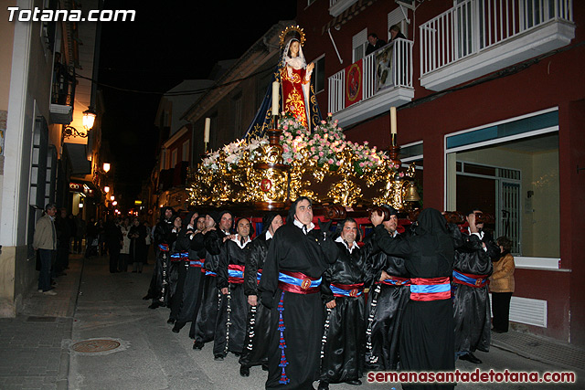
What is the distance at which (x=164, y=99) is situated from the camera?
32781 millimetres

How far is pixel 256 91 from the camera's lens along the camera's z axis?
17.4 m

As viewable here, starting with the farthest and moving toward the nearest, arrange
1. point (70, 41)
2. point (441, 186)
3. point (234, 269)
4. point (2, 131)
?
point (70, 41) → point (441, 186) → point (2, 131) → point (234, 269)

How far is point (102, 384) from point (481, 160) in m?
9.04

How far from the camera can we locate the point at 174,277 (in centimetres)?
898

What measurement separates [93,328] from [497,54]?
839 cm

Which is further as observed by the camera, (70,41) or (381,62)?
(70,41)

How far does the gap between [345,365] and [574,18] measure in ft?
21.3

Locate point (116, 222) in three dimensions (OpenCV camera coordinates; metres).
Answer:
(-6.79, 1.06, 17.03)

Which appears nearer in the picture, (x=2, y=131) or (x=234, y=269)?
(x=234, y=269)

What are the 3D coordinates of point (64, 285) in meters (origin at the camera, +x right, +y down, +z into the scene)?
(-5.86, 2.33, 11.34)

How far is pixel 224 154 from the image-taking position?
7.67 meters

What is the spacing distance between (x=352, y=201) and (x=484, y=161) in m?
5.27

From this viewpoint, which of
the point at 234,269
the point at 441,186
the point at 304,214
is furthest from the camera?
the point at 441,186

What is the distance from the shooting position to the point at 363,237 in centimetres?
698

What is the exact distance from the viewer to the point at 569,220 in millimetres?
6945

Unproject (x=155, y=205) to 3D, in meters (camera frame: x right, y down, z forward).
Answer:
(-12.44, 1.00, 40.19)

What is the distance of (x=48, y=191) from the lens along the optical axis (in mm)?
10914

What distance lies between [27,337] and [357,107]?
8.26 meters

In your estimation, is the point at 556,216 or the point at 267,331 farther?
the point at 556,216

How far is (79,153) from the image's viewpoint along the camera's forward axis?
18.6m

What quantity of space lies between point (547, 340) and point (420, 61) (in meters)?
6.33

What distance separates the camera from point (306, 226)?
4801 mm
